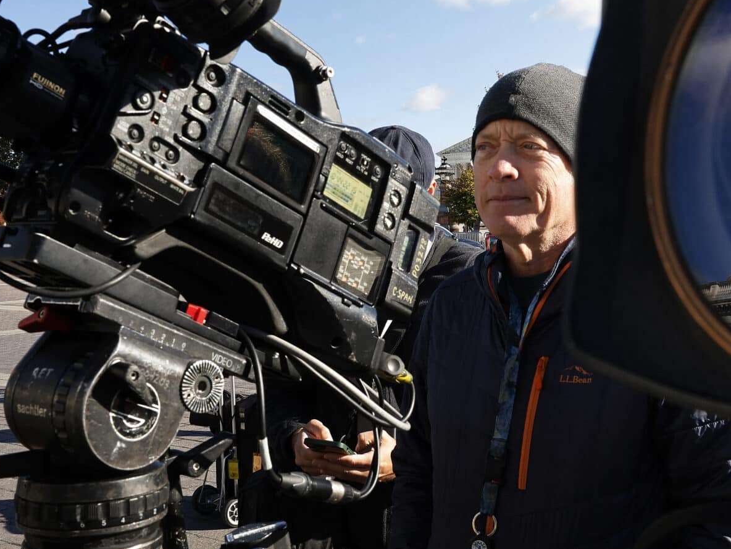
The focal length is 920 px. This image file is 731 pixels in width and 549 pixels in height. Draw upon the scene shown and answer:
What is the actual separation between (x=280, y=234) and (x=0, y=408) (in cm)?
777

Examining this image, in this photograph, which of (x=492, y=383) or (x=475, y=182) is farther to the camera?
(x=475, y=182)

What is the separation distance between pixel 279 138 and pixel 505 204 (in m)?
0.54

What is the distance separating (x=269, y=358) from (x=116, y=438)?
0.47 m

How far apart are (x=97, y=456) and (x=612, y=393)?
0.98m

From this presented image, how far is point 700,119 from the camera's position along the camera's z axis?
0.60 metres

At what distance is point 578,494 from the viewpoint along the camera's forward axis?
1.79 meters

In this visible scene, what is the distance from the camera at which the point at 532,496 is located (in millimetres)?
1824

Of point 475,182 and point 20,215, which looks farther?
point 475,182

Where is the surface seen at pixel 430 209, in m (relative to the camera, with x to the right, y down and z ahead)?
(0.17, -0.17, 2.40)

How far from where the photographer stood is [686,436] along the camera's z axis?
174 cm

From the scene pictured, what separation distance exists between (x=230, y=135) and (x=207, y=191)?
13 centimetres

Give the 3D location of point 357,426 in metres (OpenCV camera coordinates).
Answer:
(-0.02, 0.41, 2.51)

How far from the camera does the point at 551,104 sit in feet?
6.91

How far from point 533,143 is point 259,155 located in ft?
2.10

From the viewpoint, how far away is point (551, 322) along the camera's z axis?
6.20 ft

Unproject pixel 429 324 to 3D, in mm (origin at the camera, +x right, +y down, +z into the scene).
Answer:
(156, 120, 2224)

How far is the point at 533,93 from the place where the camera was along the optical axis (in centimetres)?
211

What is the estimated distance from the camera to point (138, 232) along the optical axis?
1877mm

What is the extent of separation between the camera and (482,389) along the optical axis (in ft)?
6.43

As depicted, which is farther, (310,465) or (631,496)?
(310,465)
